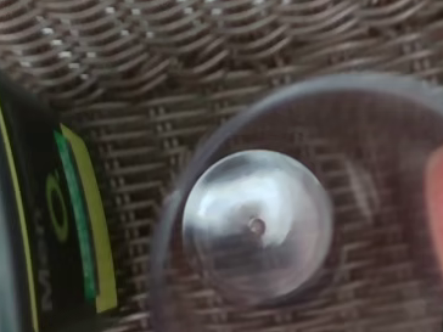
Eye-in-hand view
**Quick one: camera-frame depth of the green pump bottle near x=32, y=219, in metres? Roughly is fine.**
Approximately 0.15 metres.

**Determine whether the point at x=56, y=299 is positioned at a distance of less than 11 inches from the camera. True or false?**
True.

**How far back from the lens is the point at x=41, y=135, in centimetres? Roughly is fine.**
Approximately 17 centimetres.

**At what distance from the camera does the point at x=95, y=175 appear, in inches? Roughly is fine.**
Approximately 9 inches.

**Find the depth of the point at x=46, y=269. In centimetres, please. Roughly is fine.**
Approximately 15 centimetres.

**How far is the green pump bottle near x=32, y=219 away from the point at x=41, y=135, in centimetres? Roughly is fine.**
Approximately 3 centimetres.

